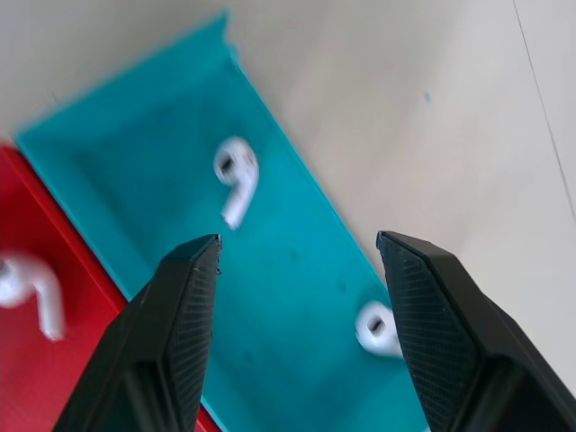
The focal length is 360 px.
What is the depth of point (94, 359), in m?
0.06
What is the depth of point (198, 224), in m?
0.16
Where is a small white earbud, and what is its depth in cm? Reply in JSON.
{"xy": [376, 335], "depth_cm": 16.7}
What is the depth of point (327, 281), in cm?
17.3
